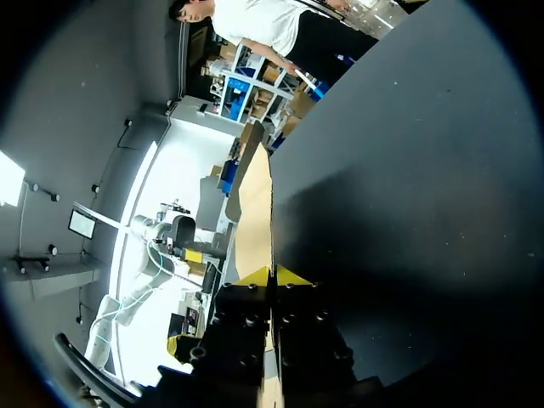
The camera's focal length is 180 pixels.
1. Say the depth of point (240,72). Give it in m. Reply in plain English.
Measured from the camera, point (240,72) is 2.24 m away.
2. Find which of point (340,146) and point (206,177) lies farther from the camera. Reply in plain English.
Comparing point (340,146) with point (206,177), the object at greater depth is point (206,177).
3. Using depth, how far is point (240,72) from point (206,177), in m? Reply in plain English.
The actual distance between point (240,72) and point (206,177) is close to 2.02 m.
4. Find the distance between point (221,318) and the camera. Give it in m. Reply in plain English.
Relative to the camera, point (221,318) sits at a depth of 0.06 m.
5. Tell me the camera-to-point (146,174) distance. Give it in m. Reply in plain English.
In this image, the depth of point (146,174) is roughly 2.93 m.
